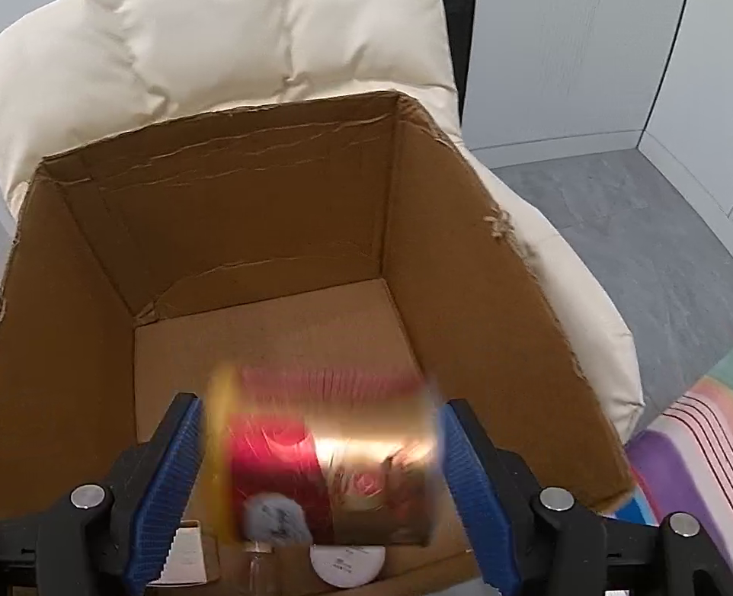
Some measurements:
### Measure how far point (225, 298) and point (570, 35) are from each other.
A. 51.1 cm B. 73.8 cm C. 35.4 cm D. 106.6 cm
D. 106.6 cm

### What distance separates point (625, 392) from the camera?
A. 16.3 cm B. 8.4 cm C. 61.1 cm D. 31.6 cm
D. 31.6 cm

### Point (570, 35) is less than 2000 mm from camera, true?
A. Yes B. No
A. Yes

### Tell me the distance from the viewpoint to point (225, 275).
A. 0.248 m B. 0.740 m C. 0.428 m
C. 0.428 m

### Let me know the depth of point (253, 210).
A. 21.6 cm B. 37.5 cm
B. 37.5 cm

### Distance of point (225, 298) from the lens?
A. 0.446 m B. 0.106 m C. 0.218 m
A. 0.446 m

